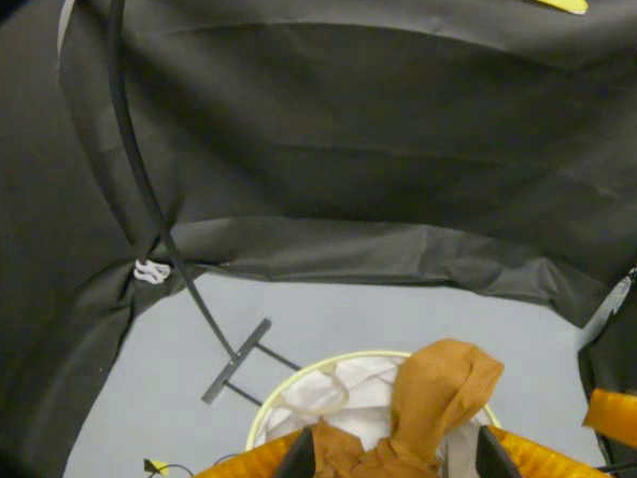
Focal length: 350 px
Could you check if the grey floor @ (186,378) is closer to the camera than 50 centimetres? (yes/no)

No

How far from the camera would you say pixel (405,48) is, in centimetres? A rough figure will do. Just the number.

49

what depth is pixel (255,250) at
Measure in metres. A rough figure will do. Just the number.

0.99

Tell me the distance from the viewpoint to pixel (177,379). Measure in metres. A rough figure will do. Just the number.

0.79

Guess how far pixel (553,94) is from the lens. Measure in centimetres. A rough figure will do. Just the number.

47

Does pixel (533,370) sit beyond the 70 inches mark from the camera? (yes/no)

No

